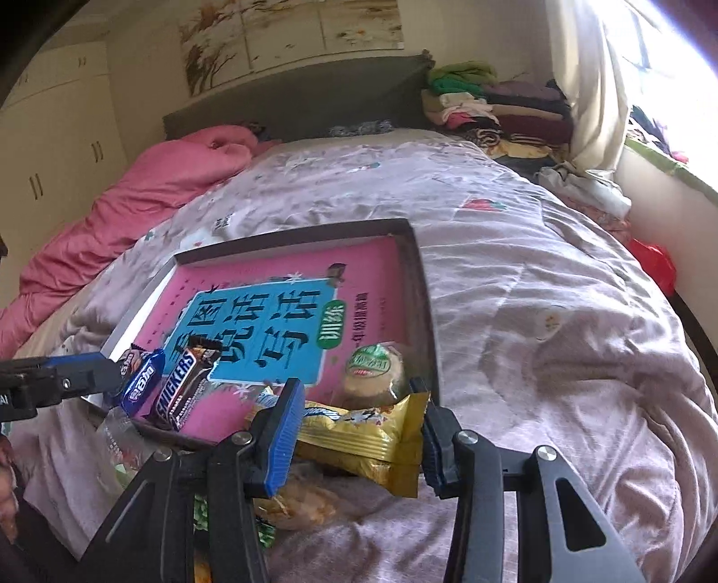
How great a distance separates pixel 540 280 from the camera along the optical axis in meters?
0.199

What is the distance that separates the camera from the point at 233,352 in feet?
0.667

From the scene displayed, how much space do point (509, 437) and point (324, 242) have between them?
0.810 feet

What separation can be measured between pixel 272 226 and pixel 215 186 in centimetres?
56.0

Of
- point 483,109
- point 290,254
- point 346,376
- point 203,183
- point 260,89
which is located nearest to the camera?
point 346,376

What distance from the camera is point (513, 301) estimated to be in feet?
0.591

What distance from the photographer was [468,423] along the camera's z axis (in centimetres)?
14.8

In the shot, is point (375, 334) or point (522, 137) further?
point (522, 137)

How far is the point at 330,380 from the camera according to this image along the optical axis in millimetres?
174

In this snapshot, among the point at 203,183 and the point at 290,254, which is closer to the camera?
the point at 290,254

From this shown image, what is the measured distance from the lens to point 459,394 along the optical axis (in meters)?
0.161

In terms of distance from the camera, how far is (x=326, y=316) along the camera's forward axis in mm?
218

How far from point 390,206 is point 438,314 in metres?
0.244

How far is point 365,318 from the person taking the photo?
0.209m

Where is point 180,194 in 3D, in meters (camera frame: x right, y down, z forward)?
(-0.530, -0.360, 0.650)

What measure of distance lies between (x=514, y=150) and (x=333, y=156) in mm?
1126

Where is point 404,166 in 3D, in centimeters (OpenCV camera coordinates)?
(12.1, -36.6, 60.6)

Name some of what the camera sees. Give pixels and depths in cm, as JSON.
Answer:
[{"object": "round green-labelled cake", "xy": [374, 372], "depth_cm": 13.8}, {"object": "bed", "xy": [538, 314], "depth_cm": 16.4}, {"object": "pink book", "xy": [269, 287], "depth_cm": 25.9}, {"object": "tray", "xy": [420, 287], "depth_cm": 19.5}, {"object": "yellow snack packet", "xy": [359, 437], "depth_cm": 9.6}]
